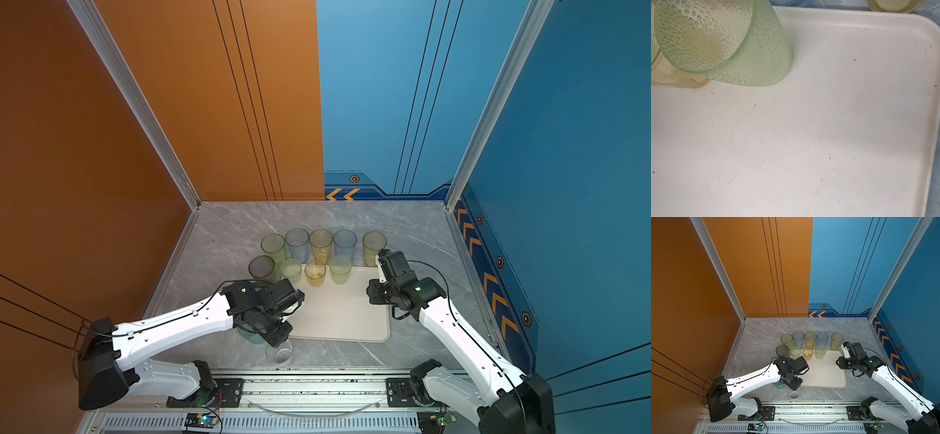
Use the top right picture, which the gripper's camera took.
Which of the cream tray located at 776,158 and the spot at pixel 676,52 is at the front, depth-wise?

The spot at pixel 676,52

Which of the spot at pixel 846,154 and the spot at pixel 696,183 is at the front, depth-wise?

The spot at pixel 846,154

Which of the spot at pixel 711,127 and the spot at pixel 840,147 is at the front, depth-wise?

The spot at pixel 840,147

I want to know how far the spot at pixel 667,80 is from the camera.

Around 9 in

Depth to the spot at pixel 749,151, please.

Around 10 in

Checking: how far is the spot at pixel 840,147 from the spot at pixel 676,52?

Around 6 in

